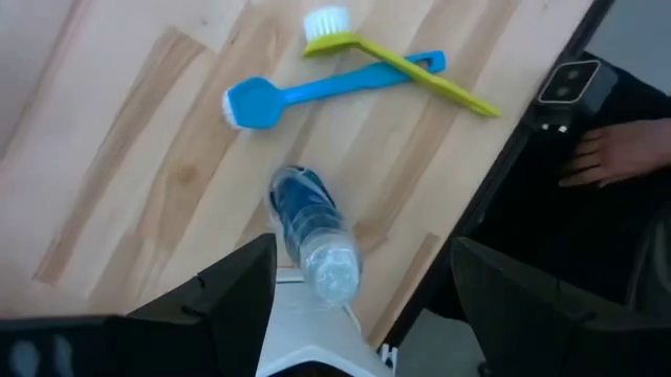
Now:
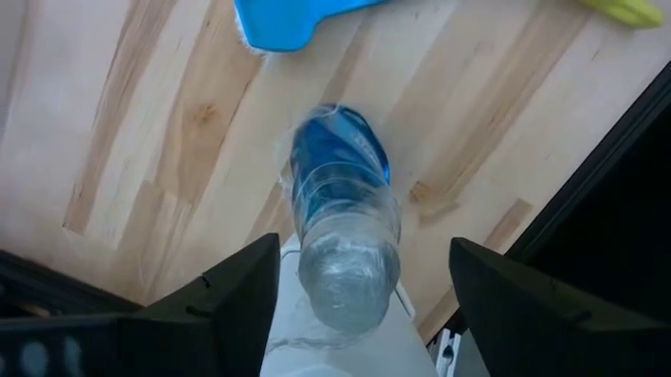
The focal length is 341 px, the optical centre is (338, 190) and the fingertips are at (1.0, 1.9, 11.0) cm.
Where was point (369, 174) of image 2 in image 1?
[335, 212]
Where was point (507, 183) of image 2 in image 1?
[421, 221]
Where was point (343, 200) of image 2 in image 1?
[322, 228]
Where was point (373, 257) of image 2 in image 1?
[351, 255]
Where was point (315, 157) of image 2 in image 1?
[298, 202]
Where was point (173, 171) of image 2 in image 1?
[154, 222]
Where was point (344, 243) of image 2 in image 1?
[335, 247]
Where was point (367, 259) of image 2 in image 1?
[348, 256]
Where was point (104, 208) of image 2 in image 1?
[81, 260]
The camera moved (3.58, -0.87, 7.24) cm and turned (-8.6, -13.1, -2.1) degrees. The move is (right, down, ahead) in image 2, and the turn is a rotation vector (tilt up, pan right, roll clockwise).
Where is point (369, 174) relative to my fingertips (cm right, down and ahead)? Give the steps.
In image 1: (335, 212)
Lens distortion: small
Without the rotation = (335, 212) rotated by (8.6, 13.1, 2.1) degrees = (415, 162)
Disparity in x = 415 - 369 = 46 px
Pixels from centre = 415 - 338 = 77 px
Depth = (focal length × move right - pixels from centre × move ahead) / disparity = (341 × 3.58 - 77 × 7.24) / 46 = (1220.78 - 557.48) / 46 = 663.3 / 46 = 14.4 cm
Right of the camera = (x - centre x) × depth / focal length = (369 - 338) × 14.4 / 341 = 1.3 cm
Down from the camera = (y - centre y) × depth / focal length = (174 - 190) × 14.4 / 341 = -0.7 cm
From the fingertips = (right, down, depth) - fingertips = (1.3, -0.7, 14.4) - (1.0, 1.9, 11.0) = (0.3, -2.6, 3.4) cm
Between the fingers? no
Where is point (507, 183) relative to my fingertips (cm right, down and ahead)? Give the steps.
In image 1: (421, 221)
Lens distortion: small
Without the rotation = (421, 221) rotated by (8.6, 13.1, 2.1) degrees = (509, 175)
Disparity in y = 175 - 183 = -8 px, too small to triangulate
Depth ≈ 28.5 cm
Right of the camera ≈ 14.3 cm
Down from the camera ≈ -0.6 cm
From the fingertips = (right, down, depth) - fingertips = (14.3, -0.6, 28.5) - (1.0, 1.9, 11.0) = (13.3, -2.5, 17.5) cm
Between the fingers? no
